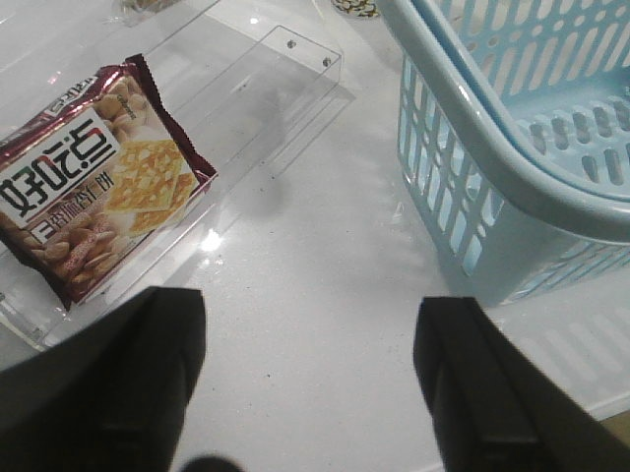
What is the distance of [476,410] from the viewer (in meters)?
0.076

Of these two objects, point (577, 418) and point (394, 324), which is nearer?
point (577, 418)

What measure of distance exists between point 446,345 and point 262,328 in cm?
27.1

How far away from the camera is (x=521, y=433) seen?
0.071 metres

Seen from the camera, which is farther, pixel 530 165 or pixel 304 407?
pixel 304 407

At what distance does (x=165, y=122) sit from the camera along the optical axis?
1.144 feet

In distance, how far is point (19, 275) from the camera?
0.372 m

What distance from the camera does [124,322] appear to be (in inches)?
3.63

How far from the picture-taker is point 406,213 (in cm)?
40.0

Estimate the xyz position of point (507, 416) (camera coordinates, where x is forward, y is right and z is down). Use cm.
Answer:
(7.5, 2.9, 3.1)

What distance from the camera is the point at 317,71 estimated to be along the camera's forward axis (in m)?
0.489

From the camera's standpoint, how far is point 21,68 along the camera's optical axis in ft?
1.629

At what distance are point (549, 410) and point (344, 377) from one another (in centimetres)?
27.0

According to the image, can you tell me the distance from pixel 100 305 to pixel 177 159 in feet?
0.398

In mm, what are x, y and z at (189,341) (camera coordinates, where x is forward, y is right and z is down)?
(99, -26, 26)

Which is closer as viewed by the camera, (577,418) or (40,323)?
(577,418)

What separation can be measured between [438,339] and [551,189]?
123 mm

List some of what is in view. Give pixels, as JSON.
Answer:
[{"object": "clear tray", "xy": [267, 88]}]
